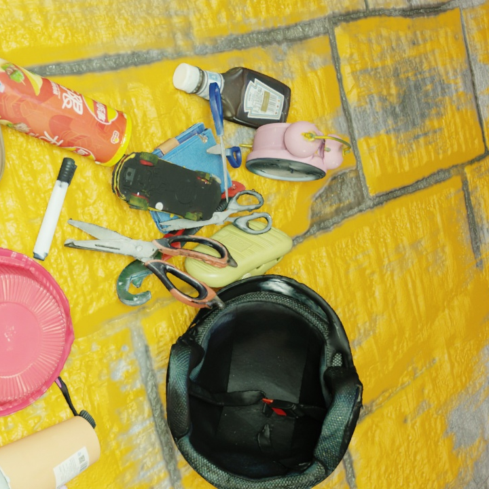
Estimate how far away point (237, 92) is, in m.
0.885
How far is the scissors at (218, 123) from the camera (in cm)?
84.4
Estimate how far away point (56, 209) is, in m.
0.741
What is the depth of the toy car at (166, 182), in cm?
79.5
